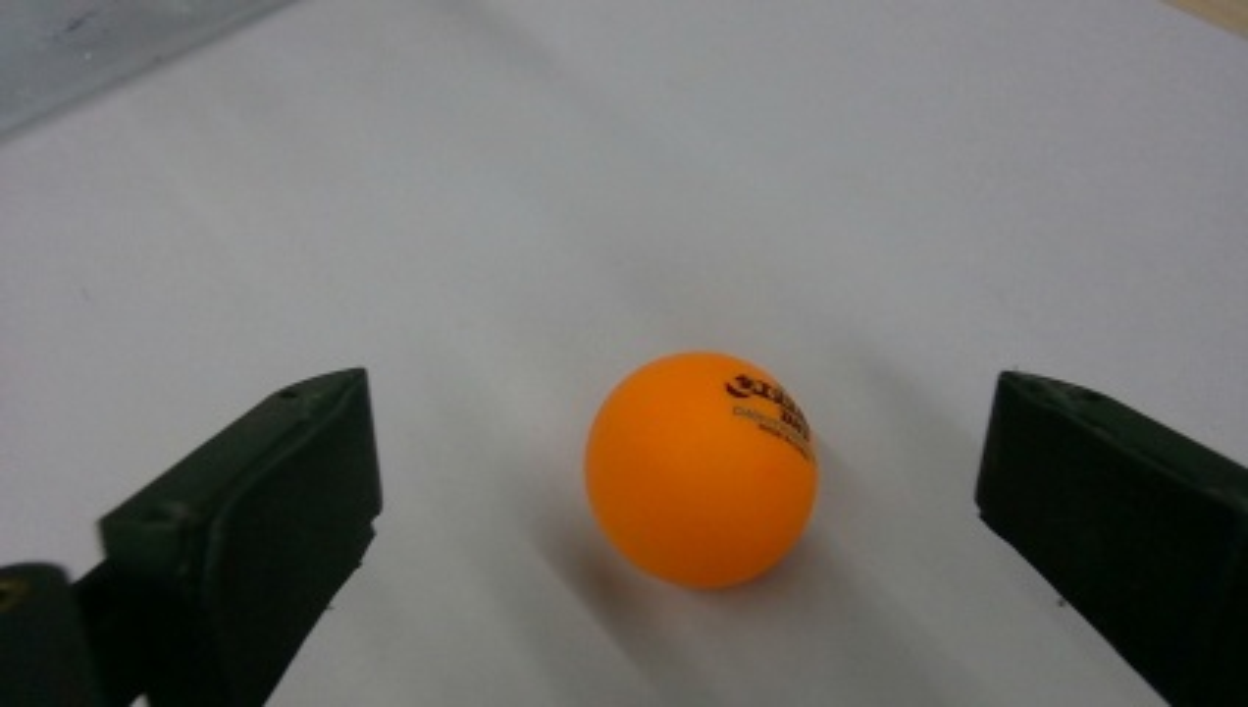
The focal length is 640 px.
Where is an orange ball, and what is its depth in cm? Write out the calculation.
Pixel: (699, 452)
Endpoints: (702, 354), (702, 587)
Size in pixels = 587 - 354 = 233 px
Actual size: about 3.8 cm
Depth = focal length * actual size / size in pixels = 640 * 3.8 / 233 = 10.4 cm
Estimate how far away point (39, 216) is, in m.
0.16
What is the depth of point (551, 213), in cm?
16.3
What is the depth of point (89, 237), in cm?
16.0
